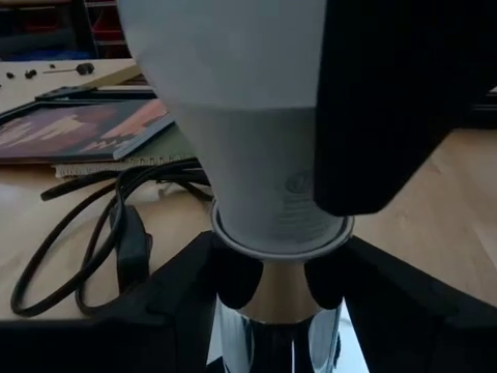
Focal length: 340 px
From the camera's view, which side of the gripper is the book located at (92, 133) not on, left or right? right
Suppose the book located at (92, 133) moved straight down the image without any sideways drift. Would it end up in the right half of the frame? no
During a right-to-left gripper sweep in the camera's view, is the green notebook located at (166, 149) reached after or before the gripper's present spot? after
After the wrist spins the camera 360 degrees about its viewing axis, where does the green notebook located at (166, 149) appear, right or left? left
